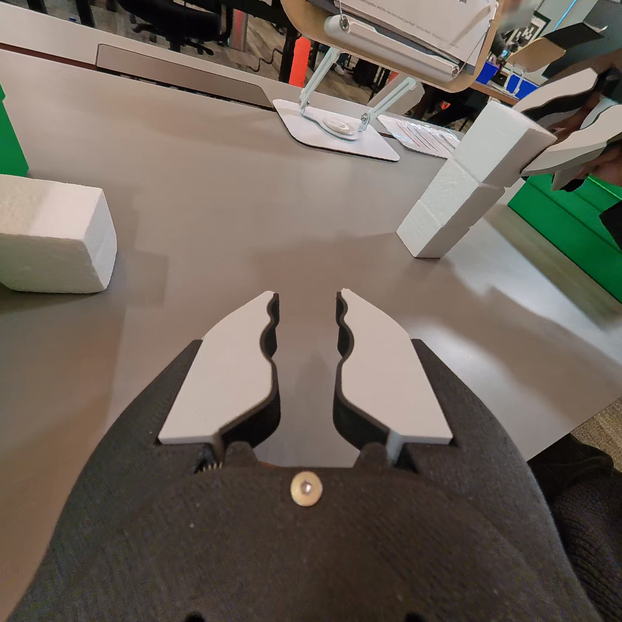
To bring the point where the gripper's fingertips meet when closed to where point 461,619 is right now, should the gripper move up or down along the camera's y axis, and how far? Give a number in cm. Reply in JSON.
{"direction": "down", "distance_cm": 5.3}

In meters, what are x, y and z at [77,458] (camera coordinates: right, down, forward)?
(-0.112, 0.071, 0.125)

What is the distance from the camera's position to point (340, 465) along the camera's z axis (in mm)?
160

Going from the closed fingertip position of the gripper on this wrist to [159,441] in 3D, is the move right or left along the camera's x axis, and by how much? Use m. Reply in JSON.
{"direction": "left", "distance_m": 0.034}

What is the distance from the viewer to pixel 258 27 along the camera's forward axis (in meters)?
4.051

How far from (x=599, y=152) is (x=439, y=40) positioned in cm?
27.9

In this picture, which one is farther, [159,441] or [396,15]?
[396,15]

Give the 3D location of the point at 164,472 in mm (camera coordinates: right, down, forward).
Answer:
(-32, 35, 56)

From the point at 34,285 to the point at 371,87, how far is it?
5.336 metres

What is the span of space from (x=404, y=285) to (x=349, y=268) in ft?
0.211

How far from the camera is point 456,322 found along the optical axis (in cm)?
27.4

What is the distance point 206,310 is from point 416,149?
0.601m

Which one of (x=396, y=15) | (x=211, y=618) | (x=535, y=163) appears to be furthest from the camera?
(x=396, y=15)

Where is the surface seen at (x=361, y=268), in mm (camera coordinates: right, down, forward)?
(54, -45, 279)

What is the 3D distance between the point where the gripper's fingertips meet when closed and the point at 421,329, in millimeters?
154

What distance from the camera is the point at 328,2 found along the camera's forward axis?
295 mm

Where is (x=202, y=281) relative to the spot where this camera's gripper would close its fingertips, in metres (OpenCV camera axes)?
(-0.084, -0.014, 0.063)

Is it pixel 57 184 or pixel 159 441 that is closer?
pixel 159 441

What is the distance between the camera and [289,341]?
199 mm

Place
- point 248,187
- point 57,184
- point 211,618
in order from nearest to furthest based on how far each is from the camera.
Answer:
point 211,618
point 57,184
point 248,187

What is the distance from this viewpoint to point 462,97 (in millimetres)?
2023

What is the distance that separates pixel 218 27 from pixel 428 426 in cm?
223.8

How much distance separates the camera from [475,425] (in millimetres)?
65

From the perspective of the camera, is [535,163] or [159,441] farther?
[535,163]

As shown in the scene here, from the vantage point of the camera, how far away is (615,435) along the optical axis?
127.1cm

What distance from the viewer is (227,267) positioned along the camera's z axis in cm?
22.3

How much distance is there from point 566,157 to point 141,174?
0.393m
